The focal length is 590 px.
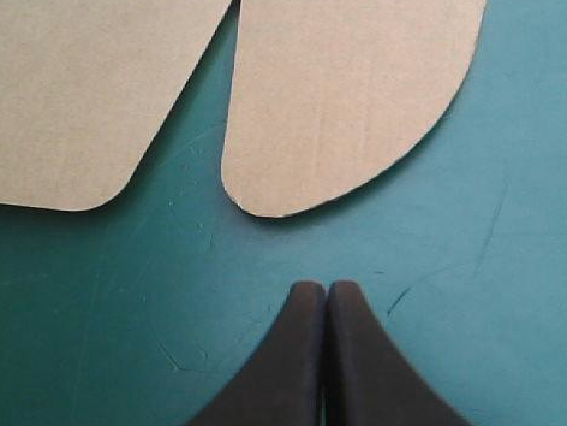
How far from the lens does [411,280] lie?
0.199m

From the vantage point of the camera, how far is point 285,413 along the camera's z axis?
7.6 centimetres

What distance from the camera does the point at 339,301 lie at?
0.108 m

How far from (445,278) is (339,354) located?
113 mm

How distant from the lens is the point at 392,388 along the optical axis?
0.268 feet

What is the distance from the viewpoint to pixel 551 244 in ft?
0.639

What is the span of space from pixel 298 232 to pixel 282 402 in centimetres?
12.9

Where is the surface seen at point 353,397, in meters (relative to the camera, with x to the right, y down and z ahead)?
(0.009, 0.024, 0.080)

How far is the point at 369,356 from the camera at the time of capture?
0.090 m

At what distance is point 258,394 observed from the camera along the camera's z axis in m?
0.081

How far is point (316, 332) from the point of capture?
98 mm

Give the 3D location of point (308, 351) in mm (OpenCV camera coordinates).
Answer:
(4, 21, 92)

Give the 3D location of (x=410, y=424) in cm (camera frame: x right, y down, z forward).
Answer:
(1.5, 2.5, 7.3)

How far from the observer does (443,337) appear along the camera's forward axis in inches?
7.56
